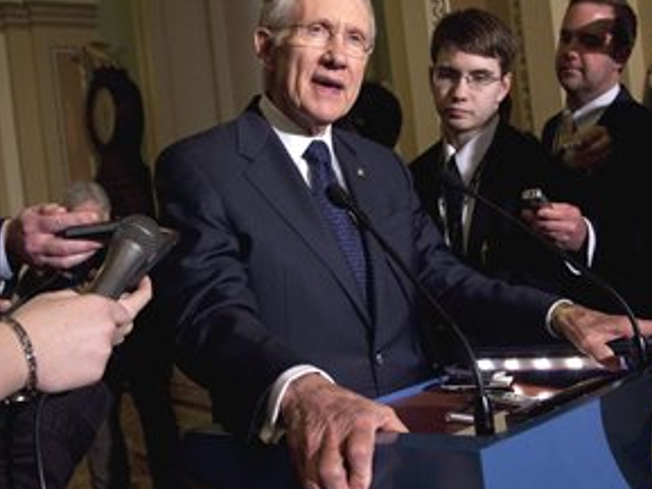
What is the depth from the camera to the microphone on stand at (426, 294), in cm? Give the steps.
Edges: (342, 188), (494, 431)
True size parallel to the image plane ≈ 28.4 cm
Size in pixels = √((494 − 342)² + (431 − 188)²) = 287 px
Focal length ≈ 890 px
Depth = focal length × true size / size in pixels = 890 × 28.4 / 287 = 88.1 cm
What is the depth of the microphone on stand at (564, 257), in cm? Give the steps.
Edges: (443, 170), (645, 354)
True size parallel to the image plane ≈ 33.4 cm
Size in pixels = √((645 − 443)² + (354 − 170)²) = 273 px
Depth = focal length × true size / size in pixels = 890 × 33.4 / 273 = 108.9 cm
